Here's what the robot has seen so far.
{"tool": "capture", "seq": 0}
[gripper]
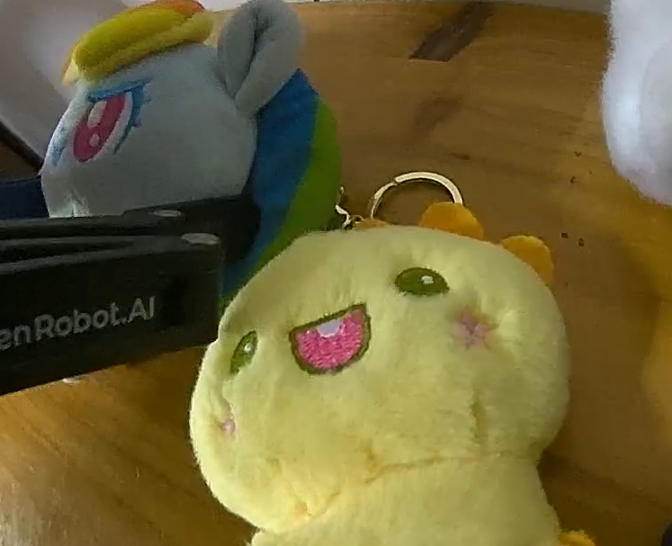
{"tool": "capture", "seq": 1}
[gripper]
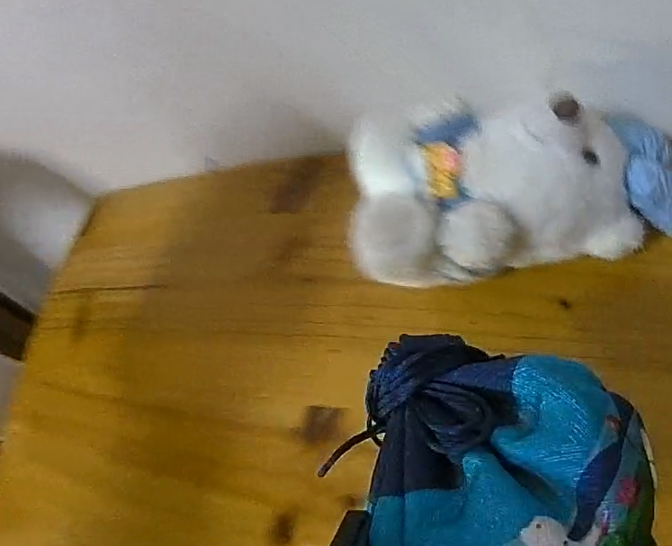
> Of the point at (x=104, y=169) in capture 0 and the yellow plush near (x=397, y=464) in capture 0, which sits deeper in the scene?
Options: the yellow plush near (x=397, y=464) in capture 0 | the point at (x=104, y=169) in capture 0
the point at (x=104, y=169) in capture 0
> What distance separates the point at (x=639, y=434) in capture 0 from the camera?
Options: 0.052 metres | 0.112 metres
0.112 metres
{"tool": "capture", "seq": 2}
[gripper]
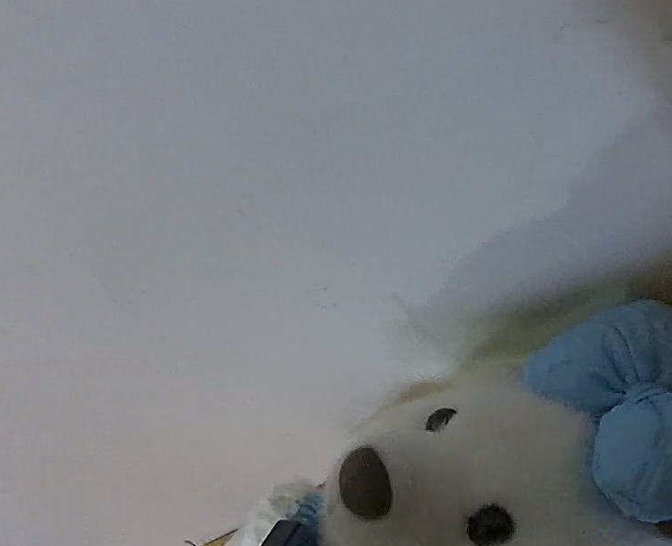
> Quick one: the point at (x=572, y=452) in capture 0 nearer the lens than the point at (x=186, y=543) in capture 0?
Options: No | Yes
Yes
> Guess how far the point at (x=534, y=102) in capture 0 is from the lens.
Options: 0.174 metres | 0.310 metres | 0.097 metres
0.174 metres
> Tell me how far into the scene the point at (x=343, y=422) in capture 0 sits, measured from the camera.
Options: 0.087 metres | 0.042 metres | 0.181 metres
0.087 metres
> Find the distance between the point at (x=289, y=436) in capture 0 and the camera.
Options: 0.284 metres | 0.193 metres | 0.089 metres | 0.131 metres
0.089 metres
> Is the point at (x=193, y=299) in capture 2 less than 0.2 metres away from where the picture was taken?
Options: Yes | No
Yes
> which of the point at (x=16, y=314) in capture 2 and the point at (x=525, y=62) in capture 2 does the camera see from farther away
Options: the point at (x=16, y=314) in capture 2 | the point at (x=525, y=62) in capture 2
the point at (x=16, y=314) in capture 2
